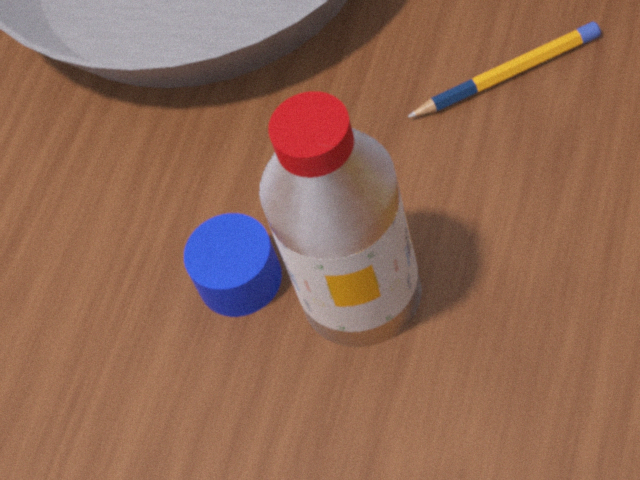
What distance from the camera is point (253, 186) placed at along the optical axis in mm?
615

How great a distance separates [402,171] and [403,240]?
0.092 m

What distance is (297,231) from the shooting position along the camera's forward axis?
486 millimetres

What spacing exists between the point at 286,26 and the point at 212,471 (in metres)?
0.211

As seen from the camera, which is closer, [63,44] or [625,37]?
[625,37]

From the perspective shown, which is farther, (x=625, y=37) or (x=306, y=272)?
(x=625, y=37)

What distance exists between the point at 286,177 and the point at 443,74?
0.586 feet

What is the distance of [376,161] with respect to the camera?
0.487 m

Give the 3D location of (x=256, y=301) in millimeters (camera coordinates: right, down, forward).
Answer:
(-28, 28, 572)

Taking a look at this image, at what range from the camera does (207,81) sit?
64.8cm

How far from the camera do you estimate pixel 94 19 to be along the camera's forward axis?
68.6cm

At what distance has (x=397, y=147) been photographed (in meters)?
0.611

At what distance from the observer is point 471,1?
0.651 meters

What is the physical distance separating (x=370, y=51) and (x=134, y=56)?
0.125 metres

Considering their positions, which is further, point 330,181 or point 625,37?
point 625,37

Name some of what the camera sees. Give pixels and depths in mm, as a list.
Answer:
- bottle [339,222]: 480 mm
- pencil [509,69]: 615 mm

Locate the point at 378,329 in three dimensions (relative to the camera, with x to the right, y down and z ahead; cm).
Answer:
(2.5, 3.8, 54.8)

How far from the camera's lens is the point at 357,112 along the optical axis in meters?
0.627
